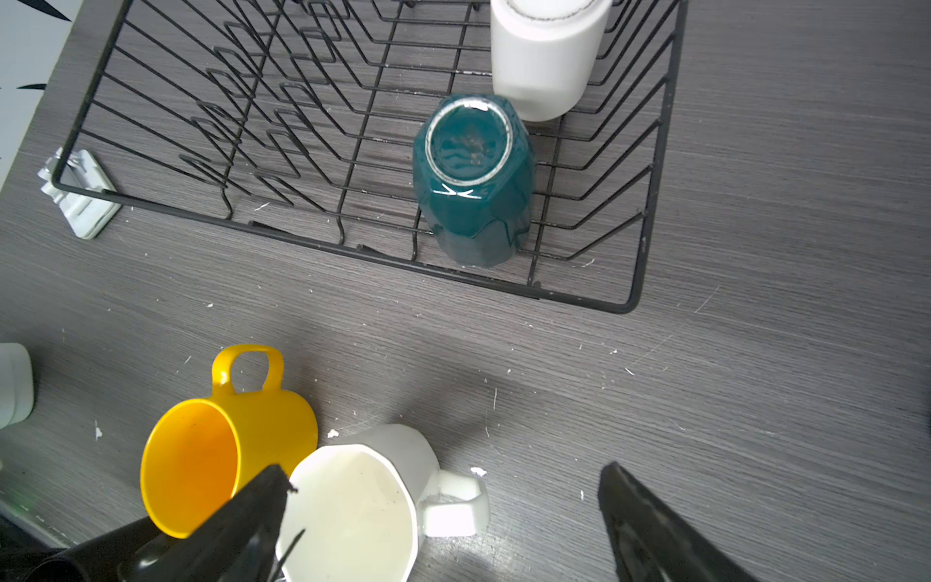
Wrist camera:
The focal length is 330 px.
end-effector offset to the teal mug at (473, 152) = right by 0.018 m, up by 0.073 m, forward by 0.124 m
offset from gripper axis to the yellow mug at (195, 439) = left by 0.192 m, down by 0.122 m
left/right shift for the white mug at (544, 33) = right by 0.069 m
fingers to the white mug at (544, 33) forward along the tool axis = 0.200 m
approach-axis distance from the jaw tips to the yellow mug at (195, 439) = 0.120 m
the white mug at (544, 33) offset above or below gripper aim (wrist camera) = up by 0.135 m
